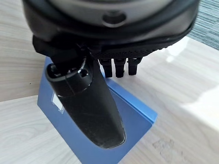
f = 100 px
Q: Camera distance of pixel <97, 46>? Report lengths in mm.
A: ~58 mm
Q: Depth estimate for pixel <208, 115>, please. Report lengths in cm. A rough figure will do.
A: ~14 cm
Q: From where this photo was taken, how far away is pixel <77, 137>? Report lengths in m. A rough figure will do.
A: ~0.23 m
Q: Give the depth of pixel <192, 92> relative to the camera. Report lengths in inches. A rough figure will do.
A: ~6 in
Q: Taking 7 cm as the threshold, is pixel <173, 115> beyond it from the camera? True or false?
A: true
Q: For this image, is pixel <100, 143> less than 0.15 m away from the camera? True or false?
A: true
